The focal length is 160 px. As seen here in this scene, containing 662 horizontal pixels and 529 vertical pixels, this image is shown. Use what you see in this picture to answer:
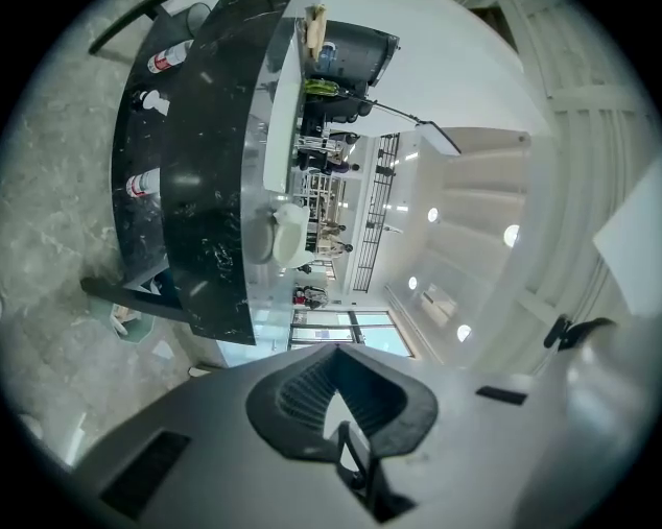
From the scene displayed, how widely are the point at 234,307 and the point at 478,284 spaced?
5.790 metres

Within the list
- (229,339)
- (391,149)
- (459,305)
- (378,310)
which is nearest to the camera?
(229,339)

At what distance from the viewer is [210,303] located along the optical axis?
251 mm

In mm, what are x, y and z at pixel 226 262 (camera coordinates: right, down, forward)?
(-169, -3, 227)

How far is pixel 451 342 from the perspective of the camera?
160.56 inches

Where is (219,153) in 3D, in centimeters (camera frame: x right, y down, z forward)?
(-15.6, -15.4, 16.7)

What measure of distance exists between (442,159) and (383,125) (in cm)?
342.8

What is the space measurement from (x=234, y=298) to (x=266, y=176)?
25.3cm

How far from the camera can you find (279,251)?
40.3cm

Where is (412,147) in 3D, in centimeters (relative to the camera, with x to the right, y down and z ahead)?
(307.2, -444.0, 472.1)

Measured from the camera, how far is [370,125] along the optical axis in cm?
289.3

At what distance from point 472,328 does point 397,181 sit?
584.5cm

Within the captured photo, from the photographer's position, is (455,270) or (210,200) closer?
(210,200)

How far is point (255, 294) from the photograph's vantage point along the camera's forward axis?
0.296 meters

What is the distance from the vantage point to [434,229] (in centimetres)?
569.1

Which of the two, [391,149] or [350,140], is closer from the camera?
[350,140]

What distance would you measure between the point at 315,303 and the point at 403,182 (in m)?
5.944

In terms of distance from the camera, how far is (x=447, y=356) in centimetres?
406.1

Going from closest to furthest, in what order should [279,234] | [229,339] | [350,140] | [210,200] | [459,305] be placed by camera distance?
[210,200], [229,339], [279,234], [350,140], [459,305]

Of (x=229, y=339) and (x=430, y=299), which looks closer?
(x=229, y=339)

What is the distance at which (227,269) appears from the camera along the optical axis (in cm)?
23.1

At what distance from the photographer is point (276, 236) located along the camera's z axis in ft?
1.351

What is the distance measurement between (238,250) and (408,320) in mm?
6978
